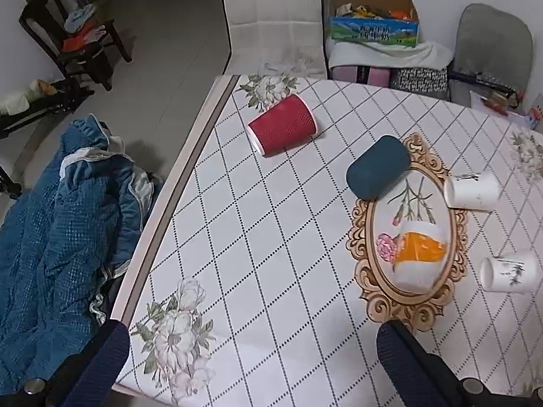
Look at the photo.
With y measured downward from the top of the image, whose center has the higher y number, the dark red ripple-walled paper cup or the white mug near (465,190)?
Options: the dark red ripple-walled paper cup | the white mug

the white mug

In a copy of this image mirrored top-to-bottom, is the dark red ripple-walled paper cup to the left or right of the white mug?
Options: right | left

left

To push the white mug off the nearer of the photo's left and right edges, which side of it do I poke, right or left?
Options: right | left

left

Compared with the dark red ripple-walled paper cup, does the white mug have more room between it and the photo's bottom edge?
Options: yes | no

no

